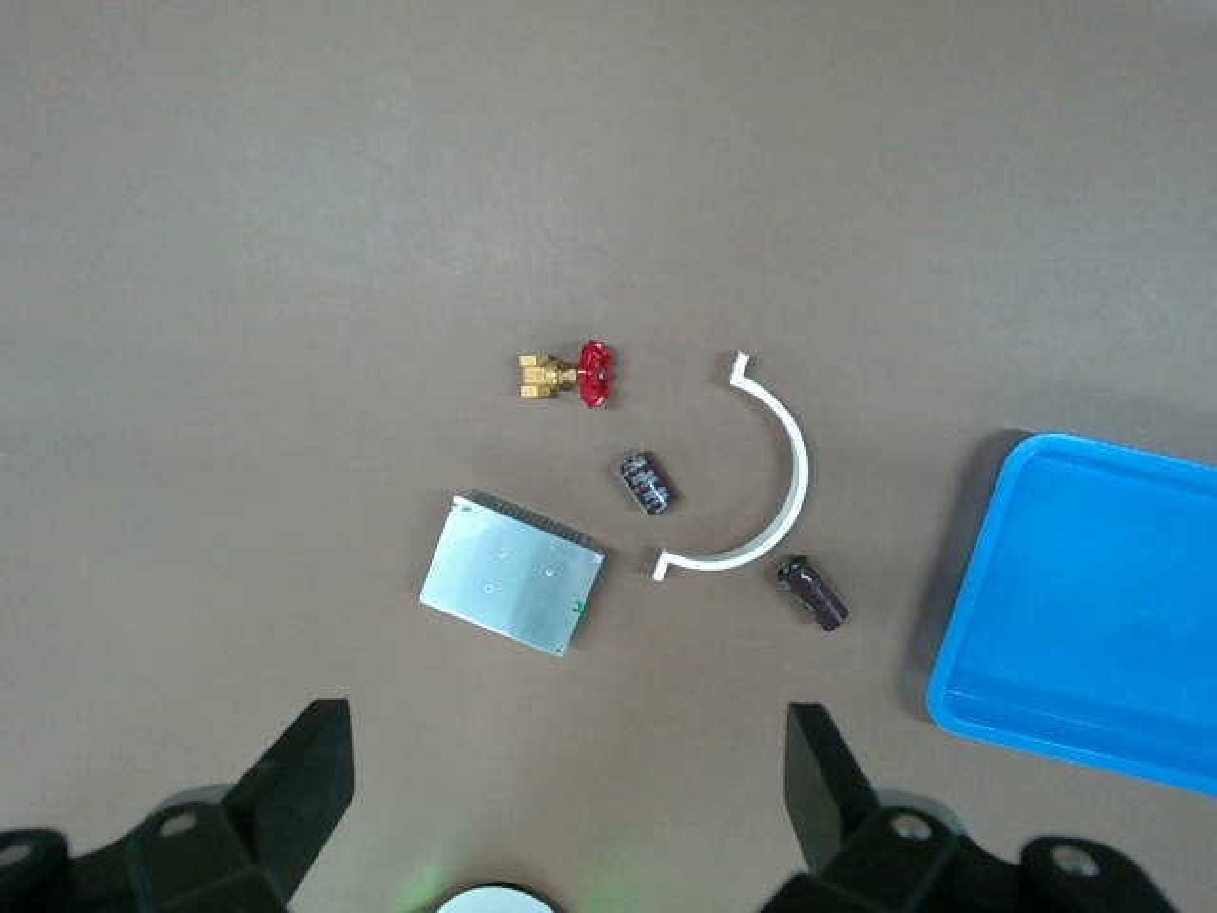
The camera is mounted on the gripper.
The silver metal box has a width of 12.9 centimetres.
The Euclidean distance from the blue tray at pixel x=1079, y=647 to the silver metal box at pixel x=514, y=571 measures 48.4 centimetres.
